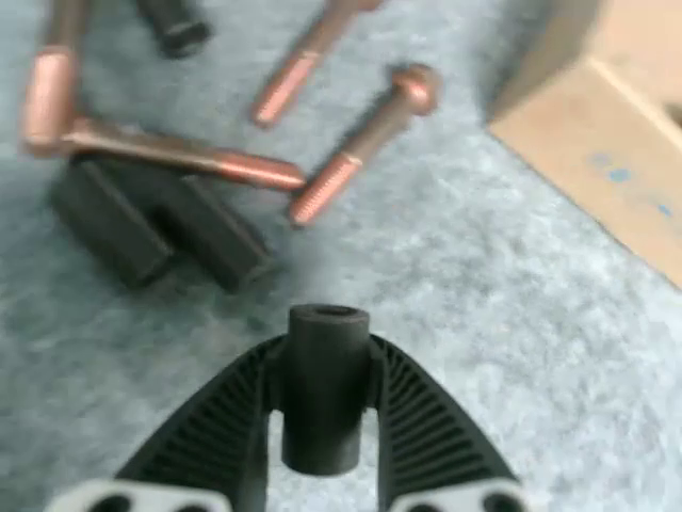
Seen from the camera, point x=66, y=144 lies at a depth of 127 mm.
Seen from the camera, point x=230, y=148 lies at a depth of 155 mm.
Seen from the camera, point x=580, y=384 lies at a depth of 181 mm.
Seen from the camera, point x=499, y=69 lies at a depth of 200 mm.
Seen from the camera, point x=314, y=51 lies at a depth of 164 mm.
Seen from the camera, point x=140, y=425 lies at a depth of 131 mm.
